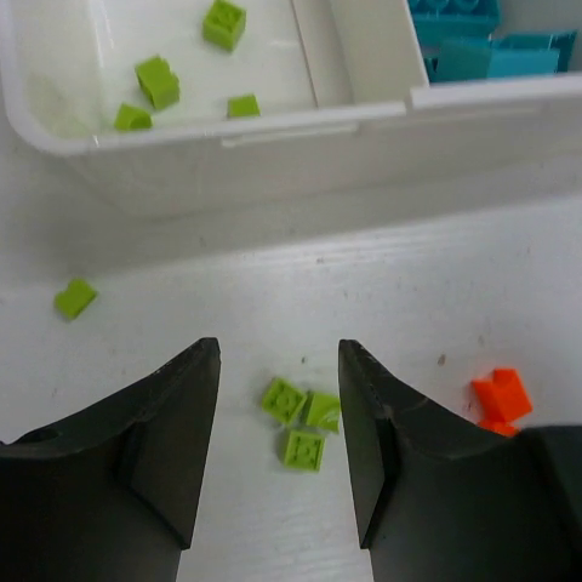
Query: Sweeping the lime green lego @ (x=159, y=84) closer to the lime green brick @ (x=304, y=449): fingers go on which side of the lime green lego @ (x=159, y=84), left or right, in the camera view?
Result: Left
Query: Reading the image from its top edge downward, does the lime green brick @ (x=304, y=449) come after the lime green lego @ (x=159, y=84)?
Result: Yes
Query: To tow the lime green brick @ (x=304, y=449) over to the lime green lego @ (x=159, y=84), which way should the robot drag it, right or left?
Result: Left
